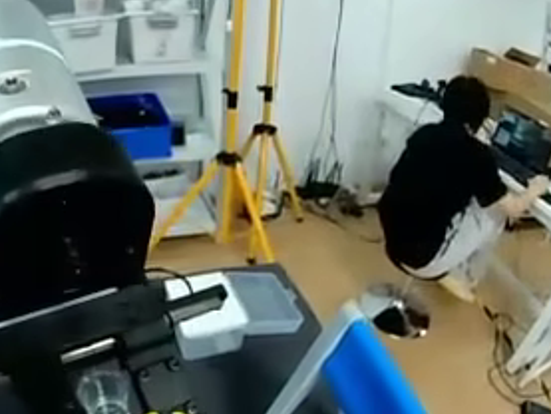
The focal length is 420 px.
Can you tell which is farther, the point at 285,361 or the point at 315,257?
the point at 315,257

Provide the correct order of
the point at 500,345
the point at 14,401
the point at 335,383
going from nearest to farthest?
1. the point at 335,383
2. the point at 14,401
3. the point at 500,345

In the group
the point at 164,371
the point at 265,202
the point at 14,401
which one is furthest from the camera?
the point at 265,202

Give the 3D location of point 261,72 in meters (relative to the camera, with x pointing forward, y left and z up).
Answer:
(2.356, 0.052, 0.775)

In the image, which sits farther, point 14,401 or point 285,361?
point 285,361

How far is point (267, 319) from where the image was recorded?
26.80 inches

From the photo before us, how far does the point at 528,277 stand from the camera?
243.6cm

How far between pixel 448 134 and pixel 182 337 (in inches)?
51.07

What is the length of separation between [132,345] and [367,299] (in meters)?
1.968

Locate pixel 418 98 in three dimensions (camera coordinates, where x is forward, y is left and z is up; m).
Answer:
(2.234, -0.829, 0.616)

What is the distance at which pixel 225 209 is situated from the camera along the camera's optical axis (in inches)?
82.28

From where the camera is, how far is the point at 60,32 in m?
1.341

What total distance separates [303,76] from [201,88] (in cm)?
65.6

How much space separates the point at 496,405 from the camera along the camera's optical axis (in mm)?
1530

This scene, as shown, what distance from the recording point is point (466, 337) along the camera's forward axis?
188.2 centimetres

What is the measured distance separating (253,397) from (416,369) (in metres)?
1.345

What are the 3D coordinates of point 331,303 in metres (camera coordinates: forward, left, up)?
(1.985, -0.279, -0.452)

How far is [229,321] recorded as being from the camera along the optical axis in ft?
2.054

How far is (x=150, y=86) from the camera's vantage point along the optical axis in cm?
219.9

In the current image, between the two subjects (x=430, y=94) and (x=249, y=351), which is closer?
(x=249, y=351)

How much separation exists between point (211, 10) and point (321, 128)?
1097 mm

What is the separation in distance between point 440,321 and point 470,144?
0.935 metres

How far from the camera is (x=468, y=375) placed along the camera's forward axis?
167.0cm
